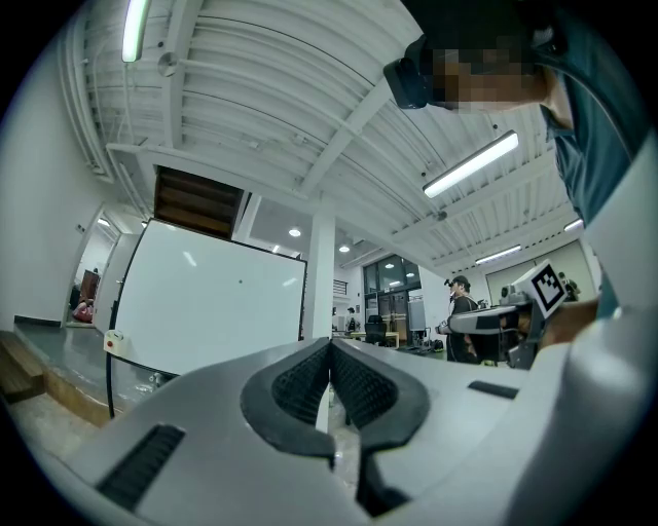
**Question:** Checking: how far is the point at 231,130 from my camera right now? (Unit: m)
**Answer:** 1.221

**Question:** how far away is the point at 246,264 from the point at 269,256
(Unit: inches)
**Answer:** 2.8

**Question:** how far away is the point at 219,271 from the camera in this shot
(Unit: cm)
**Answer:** 36.8

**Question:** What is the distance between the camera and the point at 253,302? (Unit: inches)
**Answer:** 16.3

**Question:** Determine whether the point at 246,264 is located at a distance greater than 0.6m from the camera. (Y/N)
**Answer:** N

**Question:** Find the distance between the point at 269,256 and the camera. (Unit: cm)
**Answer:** 44.2

